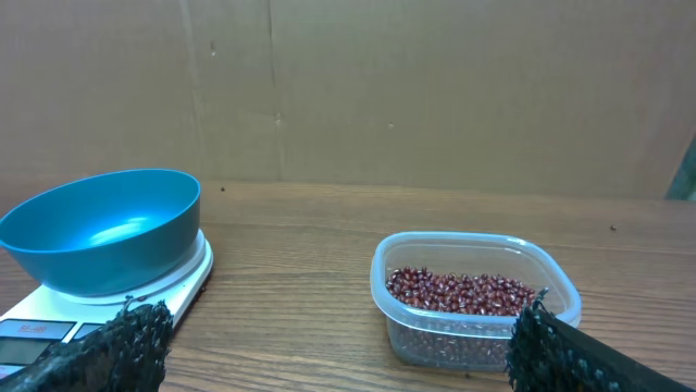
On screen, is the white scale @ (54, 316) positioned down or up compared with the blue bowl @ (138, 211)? down
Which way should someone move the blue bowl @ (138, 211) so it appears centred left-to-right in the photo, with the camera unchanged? right
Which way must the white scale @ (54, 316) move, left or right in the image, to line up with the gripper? right
